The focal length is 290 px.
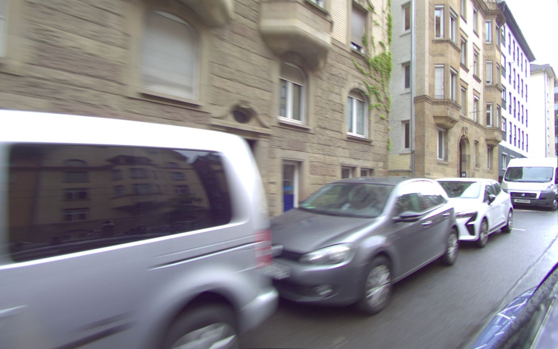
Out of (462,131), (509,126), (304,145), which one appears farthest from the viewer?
(509,126)

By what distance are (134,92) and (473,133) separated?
22425mm

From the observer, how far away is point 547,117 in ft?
153

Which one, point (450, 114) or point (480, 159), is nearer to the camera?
point (450, 114)

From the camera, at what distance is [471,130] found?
20.1 m

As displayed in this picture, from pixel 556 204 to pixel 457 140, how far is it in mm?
6561

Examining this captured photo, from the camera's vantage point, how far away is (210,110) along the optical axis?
275 inches

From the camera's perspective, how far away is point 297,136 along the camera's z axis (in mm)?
8944

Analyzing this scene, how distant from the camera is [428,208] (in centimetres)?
436

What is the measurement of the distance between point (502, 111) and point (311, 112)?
23117 mm

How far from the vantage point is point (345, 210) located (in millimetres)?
5313

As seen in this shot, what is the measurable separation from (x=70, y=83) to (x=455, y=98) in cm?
1883

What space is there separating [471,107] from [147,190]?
78.4ft

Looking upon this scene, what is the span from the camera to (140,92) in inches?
234

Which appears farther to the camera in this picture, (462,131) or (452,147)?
(462,131)

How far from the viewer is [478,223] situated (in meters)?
5.91

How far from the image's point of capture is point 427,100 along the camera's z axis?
15.4m

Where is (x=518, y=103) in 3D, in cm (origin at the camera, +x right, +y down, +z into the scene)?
(2580, -694, 3065)

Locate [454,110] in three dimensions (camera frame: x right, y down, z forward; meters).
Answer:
(10.13, -3.29, 16.31)

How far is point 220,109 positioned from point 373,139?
690 centimetres

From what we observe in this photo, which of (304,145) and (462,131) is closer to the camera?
(304,145)

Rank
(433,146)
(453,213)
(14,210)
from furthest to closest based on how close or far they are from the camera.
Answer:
(433,146) > (453,213) > (14,210)

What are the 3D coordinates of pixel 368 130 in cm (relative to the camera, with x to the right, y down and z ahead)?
(385, -159, 1183)
